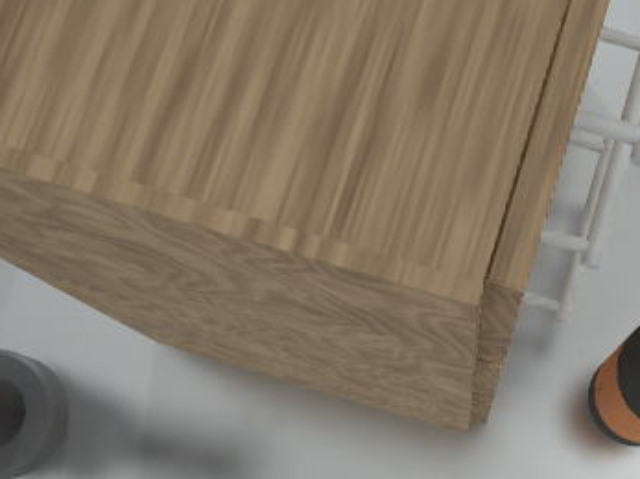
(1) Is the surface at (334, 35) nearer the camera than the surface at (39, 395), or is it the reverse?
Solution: The surface at (334, 35).
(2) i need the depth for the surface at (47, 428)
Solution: Approx. 782 mm.
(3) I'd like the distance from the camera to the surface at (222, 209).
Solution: Approx. 299 mm.
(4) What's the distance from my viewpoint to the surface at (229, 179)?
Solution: Approx. 302 mm.
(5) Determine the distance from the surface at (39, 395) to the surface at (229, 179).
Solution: Approx. 536 mm.
